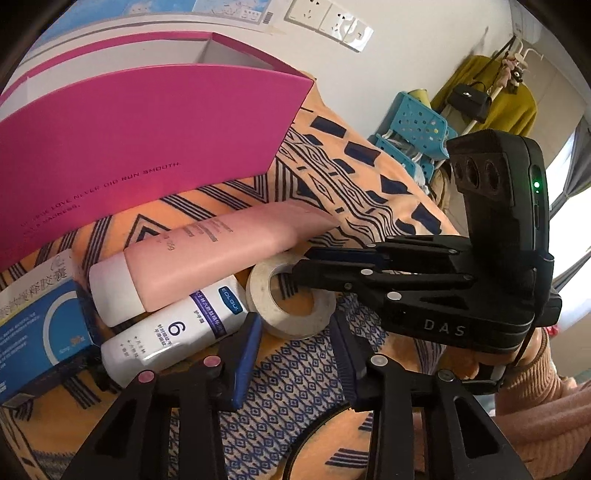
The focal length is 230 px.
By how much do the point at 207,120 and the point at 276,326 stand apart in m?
0.14

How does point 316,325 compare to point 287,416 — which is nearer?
point 287,416

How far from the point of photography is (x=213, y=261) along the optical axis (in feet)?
0.37

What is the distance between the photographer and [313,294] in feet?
0.51

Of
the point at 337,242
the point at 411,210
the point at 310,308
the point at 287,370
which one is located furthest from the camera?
the point at 411,210

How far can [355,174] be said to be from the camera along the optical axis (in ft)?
0.94

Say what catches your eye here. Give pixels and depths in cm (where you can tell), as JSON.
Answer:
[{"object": "pink tube", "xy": [207, 255], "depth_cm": 11.1}, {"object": "pink sleeve", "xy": [536, 399]}, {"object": "white bottle", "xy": [170, 332], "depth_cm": 9.3}, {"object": "tall open magenta box", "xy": [140, 148], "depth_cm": 10.3}, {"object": "tape roll", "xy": [292, 307], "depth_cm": 14.6}]

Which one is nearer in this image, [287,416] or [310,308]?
[287,416]

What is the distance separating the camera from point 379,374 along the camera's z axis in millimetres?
70

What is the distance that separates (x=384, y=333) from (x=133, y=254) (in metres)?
0.17

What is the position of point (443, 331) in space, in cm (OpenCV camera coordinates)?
(7.1, 3.4, 8.9)

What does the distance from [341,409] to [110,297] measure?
0.466 ft

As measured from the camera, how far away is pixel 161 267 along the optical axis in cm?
9.6

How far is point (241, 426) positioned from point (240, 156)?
0.19 meters

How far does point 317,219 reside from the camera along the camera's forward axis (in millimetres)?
167

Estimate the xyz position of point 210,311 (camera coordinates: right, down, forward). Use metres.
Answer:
(-0.045, 0.027, 0.112)

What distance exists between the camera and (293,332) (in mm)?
124

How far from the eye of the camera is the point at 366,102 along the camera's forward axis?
0.58 metres
